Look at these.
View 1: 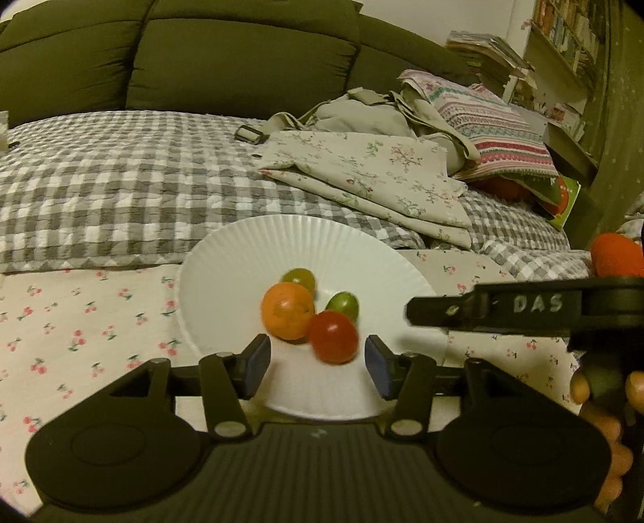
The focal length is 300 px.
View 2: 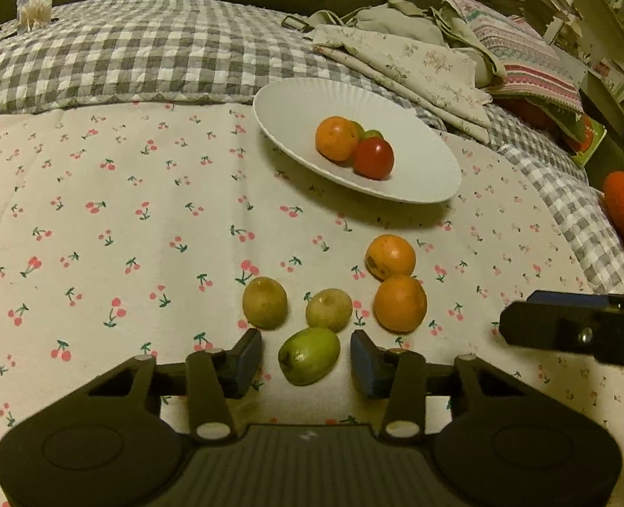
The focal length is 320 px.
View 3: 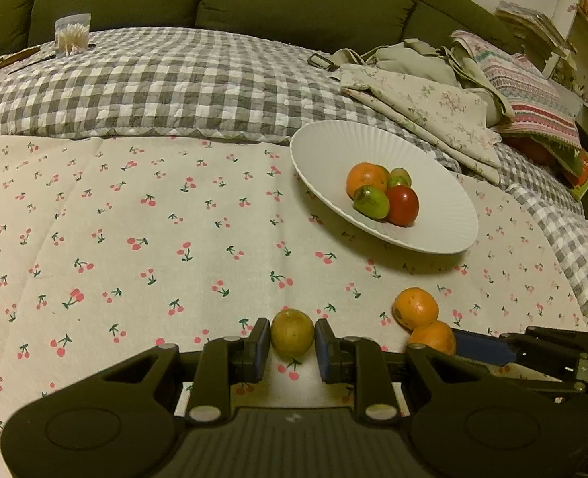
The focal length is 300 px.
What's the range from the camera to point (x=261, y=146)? About 322 mm.
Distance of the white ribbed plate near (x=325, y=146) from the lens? About 318 mm.
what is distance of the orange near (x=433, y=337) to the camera About 174 mm.
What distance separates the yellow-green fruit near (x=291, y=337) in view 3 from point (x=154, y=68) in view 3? About 352 mm.
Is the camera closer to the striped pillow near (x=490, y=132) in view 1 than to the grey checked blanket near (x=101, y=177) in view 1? Nope.
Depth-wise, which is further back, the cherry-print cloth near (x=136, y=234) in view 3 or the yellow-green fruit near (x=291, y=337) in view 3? The cherry-print cloth.
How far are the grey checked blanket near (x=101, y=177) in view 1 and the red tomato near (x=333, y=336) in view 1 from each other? About 277 mm.
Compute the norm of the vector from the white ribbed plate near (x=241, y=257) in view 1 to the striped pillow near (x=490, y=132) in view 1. About 548 mm.
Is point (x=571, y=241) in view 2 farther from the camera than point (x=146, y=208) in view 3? Yep.
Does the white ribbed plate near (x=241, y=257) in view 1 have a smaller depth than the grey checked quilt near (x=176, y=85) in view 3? Yep.
